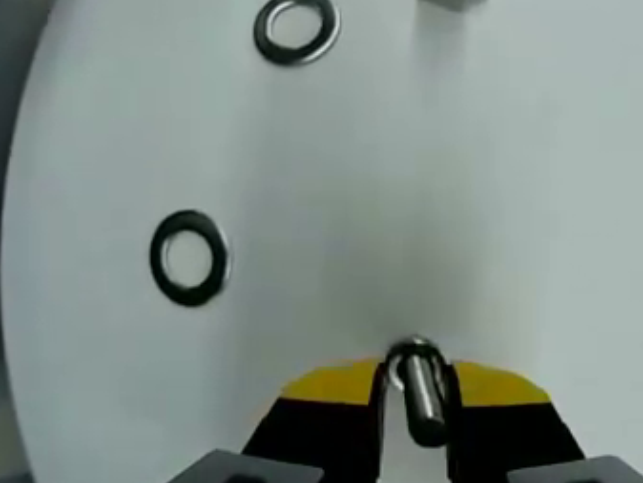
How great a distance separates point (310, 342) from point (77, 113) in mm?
147

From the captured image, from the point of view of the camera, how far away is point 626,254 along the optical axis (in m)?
0.123

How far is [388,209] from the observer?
0.138 meters

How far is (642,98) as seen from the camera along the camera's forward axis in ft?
0.395

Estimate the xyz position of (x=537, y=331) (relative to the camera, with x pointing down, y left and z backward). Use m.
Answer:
(0.035, -0.076, -0.129)

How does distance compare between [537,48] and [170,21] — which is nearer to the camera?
[537,48]

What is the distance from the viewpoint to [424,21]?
0.444ft

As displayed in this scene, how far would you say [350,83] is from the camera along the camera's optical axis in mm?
140

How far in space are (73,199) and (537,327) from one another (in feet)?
0.653

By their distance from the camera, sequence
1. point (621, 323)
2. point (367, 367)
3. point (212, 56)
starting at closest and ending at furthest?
point (367, 367) < point (621, 323) < point (212, 56)

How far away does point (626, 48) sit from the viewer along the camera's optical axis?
121 mm

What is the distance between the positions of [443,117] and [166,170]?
4.25 inches

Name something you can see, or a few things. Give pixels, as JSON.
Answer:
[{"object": "small bolt", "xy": [420, 390]}]

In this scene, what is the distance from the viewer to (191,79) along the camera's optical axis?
151mm

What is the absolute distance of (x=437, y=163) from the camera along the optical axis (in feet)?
0.442

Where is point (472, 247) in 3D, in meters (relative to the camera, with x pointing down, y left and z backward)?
(0.003, -0.052, -0.133)

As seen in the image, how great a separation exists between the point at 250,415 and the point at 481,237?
109mm

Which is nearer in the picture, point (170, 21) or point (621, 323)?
point (621, 323)
